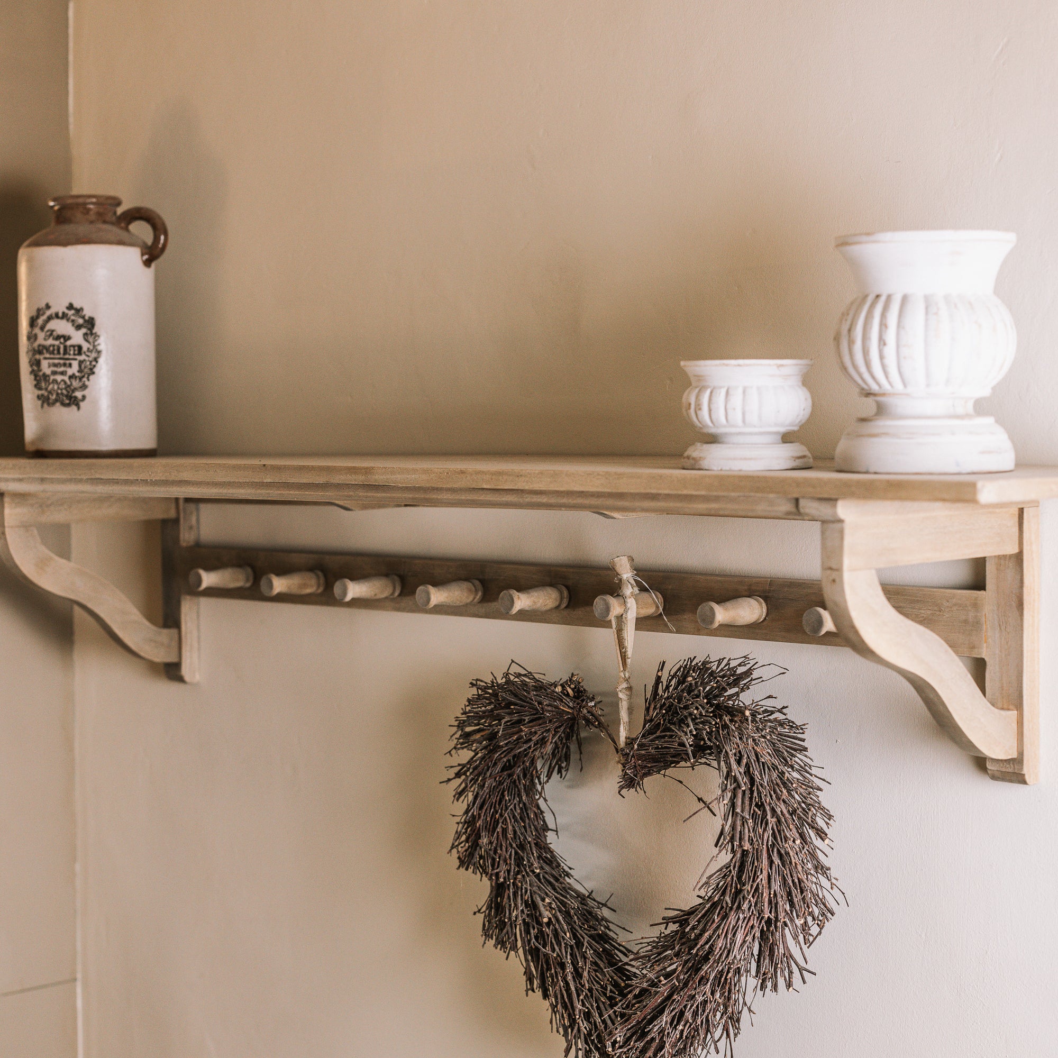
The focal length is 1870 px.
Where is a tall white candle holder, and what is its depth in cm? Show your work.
Position in the image: (926, 351)
Edge pixels: (923, 472), (926, 233)
Span in pixels = √((926 − 923)² + (472 − 233)²) = 239 px
Real span ≈ 14.9 cm
Depth = focal length × real span / span in pixels = 1870 × 14.9 / 239 = 116.6 cm
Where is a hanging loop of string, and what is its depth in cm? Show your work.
Position in the image: (628, 632)
Edge pixels: (622, 745), (630, 556)
Span in pixels = √((630 − 622)² + (745 − 556)²) = 189 px
Real span ≈ 13.9 cm
Depth = focal length × real span / span in pixels = 1870 × 13.9 / 189 = 137.5 cm
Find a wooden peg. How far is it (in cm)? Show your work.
Position in the image: (534, 599)
Edge pixels: (499, 602), (568, 595)
Span in pixels = √((568 − 499)² + (602 − 595)²) = 69 px
Real span ≈ 5.4 cm
Depth = focal length × real span / span in pixels = 1870 × 5.4 / 69 = 146.3 cm
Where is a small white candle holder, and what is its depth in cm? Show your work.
Position in the image: (746, 413)
Edge pixels: (683, 408), (807, 417)
Span in pixels = √((807 − 683)² + (417 − 408)²) = 124 px
Real span ≈ 8.1 cm
Depth = focal length × real span / span in pixels = 1870 × 8.1 / 124 = 122.2 cm
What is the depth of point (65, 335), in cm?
157.7
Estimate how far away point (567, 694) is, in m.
1.419
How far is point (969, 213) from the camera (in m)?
1.317
